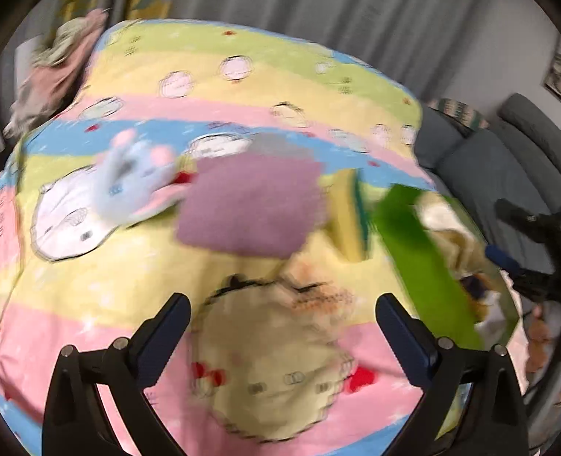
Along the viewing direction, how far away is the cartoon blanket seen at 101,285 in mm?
153
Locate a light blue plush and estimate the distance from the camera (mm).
130,178, 175 mm
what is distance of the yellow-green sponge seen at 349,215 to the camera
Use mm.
214
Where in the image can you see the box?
420,263
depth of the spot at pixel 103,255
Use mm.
170
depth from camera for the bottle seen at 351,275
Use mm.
no bottle visible
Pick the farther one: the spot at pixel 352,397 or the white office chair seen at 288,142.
white office chair not visible
